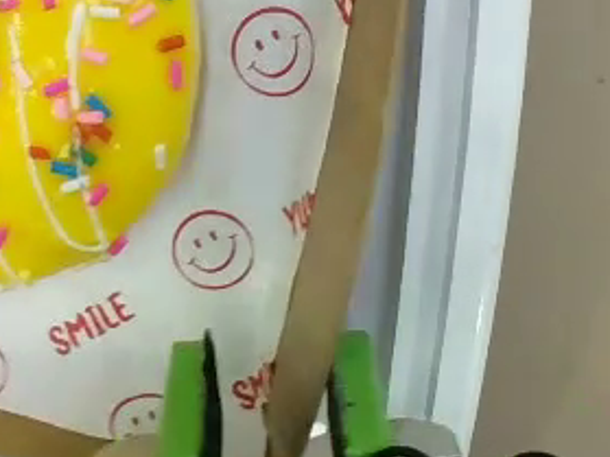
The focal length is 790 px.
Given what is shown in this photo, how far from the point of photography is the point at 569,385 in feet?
0.61

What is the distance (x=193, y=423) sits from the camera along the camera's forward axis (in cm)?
11.9

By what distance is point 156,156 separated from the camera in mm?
134

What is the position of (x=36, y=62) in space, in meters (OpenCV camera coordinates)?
(-0.043, -0.026, 0.120)

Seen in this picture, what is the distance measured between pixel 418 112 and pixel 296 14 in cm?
3.1

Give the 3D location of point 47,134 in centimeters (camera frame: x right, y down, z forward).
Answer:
(-4.2, -1.5, 12.5)

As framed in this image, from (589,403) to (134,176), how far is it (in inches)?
4.96

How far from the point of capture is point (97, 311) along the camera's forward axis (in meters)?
0.17

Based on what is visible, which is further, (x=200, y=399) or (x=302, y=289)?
(x=302, y=289)

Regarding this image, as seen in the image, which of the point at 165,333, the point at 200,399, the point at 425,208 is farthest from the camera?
the point at 165,333

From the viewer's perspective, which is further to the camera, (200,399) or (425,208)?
(425,208)

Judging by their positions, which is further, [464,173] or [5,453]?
[5,453]

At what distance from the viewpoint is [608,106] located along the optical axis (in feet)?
0.53

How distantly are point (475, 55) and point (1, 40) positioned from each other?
0.08m

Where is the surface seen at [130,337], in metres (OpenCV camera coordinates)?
(-0.039, 0.025, 0.173)

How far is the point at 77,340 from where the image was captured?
0.17 m

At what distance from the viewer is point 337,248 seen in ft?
0.47

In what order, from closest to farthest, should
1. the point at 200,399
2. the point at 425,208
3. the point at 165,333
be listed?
the point at 200,399, the point at 425,208, the point at 165,333

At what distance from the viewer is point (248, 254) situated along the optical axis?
0.17 m

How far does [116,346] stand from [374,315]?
5.8cm

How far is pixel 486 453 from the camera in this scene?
192 millimetres

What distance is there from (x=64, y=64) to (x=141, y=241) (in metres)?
0.06

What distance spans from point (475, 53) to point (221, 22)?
5.1 centimetres
